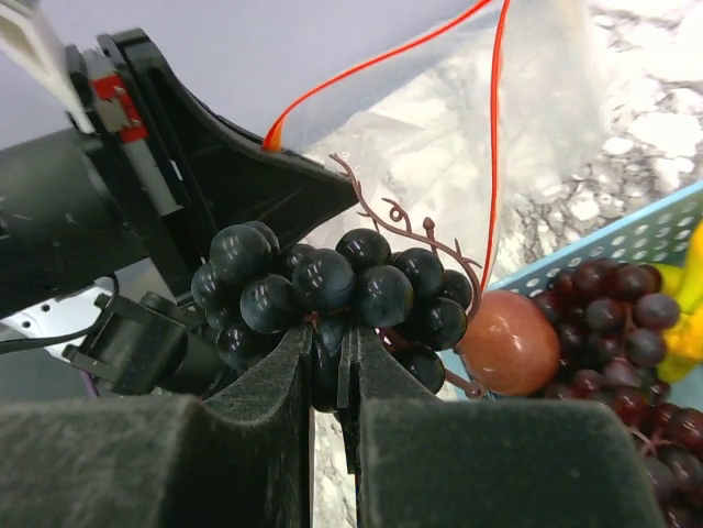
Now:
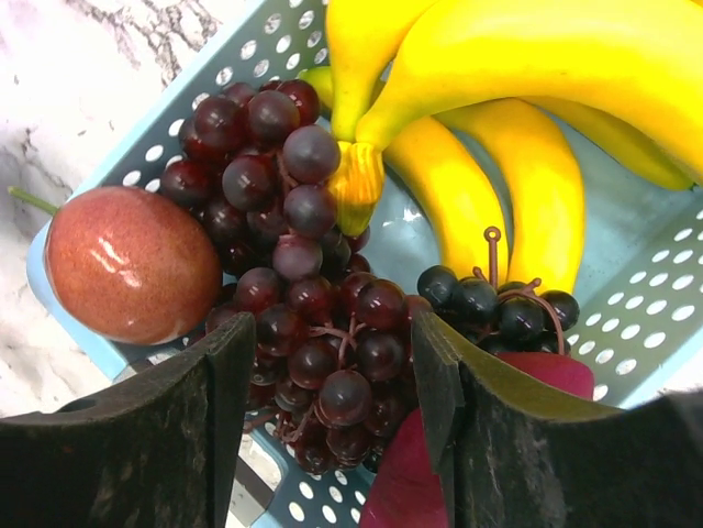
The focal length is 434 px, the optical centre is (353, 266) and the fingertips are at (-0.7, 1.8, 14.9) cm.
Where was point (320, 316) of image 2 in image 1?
[634, 417]
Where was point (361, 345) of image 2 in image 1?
[664, 454]
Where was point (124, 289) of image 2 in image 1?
[509, 347]
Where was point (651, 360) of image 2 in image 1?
out of view
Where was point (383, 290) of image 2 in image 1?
[697, 418]
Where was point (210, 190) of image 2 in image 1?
[562, 316]
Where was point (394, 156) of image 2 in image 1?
out of view
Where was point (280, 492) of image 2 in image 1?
out of view
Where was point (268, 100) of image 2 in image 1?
[635, 271]
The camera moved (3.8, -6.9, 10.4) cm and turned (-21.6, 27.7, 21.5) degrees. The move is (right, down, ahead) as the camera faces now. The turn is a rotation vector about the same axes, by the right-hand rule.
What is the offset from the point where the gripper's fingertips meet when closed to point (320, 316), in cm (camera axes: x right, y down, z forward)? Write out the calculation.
Match in image 1: (634, 417)
Lens distortion: small
With the camera's turn undone = (634, 417) rotated by (21.6, -27.7, -21.5) degrees = (392, 181)
Disparity in y = 181 − 316 = -135 px
Pixels from centre = 181 − 266 = -85 px
Depth = (focal length × move down − pixels from centre × move ahead) ÷ disparity = (434 × (-6.9) − (-85) × 10.4) ÷ (-135) = (-2994.6 − (-884)) ÷ (-135) = -2110.6 ÷ (-135) = 15.6 cm
Right of the camera = (x − centre x) × depth ÷ focal length = (320 − 353) × 15.6 ÷ 434 = -1.2 cm
Down from the camera = (y − centre y) × depth ÷ focal length = (316 − 266) × 15.6 ÷ 434 = 1.8 cm
From the fingertips = (right, down, depth) − fingertips = (-1.2, 1.8, 15.6) − (-0.7, 1.8, 14.9) = (-0.5, 0.0, 0.7) cm
Between the fingers? yes
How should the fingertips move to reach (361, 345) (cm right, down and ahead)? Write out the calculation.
Match in image 1: (664, 454)
Lens distortion: small
With the camera's turn undone = (664, 454) rotated by (21.6, -27.7, -21.5) degrees = (417, 200)
Disparity in y = 200 − 345 = -145 px
Pixels from centre = 200 − 266 = -66 px
Depth = (focal length × move down − pixels from centre × move ahead) ÷ disparity = (434 × (-6.9) − (-66) × 10.4) ÷ (-145) = (-2994.6 − (-686.4)) ÷ (-145) = -2308.2 ÷ (-145) = 15.9 cm
Right of the camera = (x − centre x) × depth ÷ focal length = (361 − 353) × 15.9 ÷ 434 = 0.3 cm
Down from the camera = (y − centre y) × depth ÷ focal length = (345 − 266) × 15.9 ÷ 434 = 2.9 cm
From the fingertips = (right, down, depth) − fingertips = (0.3, 2.9, 15.9) − (-0.7, 1.8, 14.9) = (1.0, 1.1, 1.0) cm
Between the fingers? maybe
